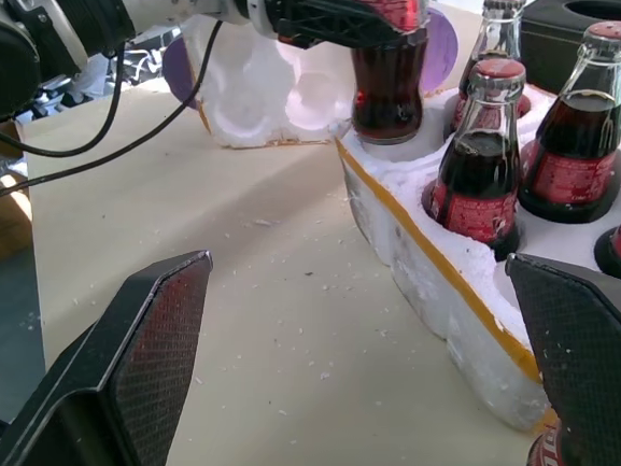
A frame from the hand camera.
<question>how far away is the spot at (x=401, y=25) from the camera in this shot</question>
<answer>0.268 m</answer>
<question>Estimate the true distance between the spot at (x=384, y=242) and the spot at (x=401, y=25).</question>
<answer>0.153 m</answer>
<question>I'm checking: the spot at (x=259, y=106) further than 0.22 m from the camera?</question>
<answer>yes</answer>
